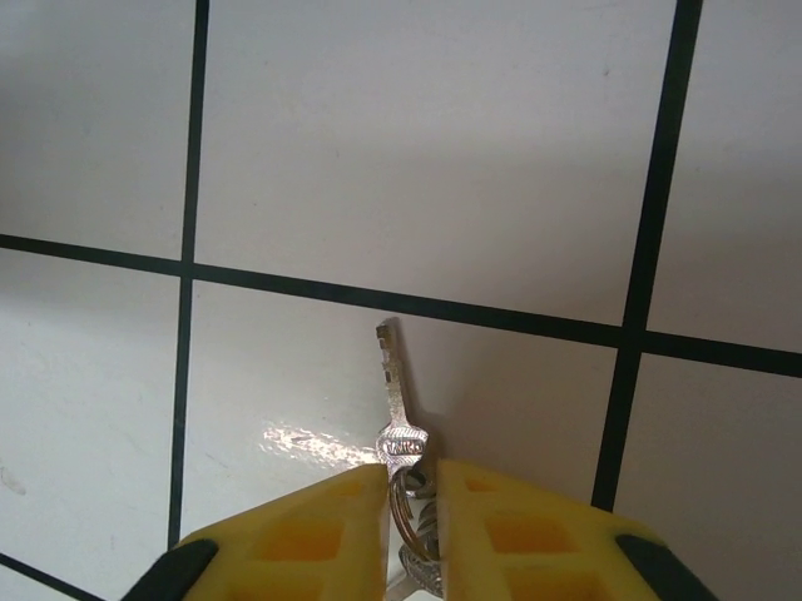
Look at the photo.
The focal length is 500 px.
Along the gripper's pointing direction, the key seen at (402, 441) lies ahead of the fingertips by 0.013 meters.
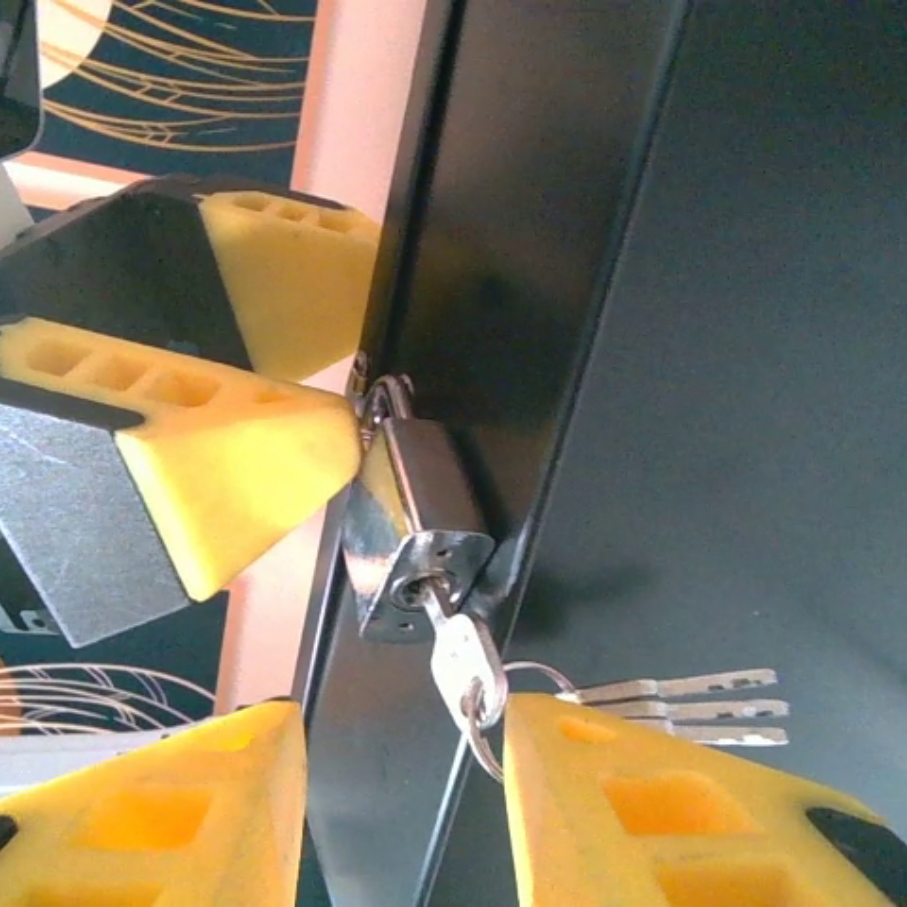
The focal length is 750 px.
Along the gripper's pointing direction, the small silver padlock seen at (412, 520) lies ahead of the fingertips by 0.028 meters.
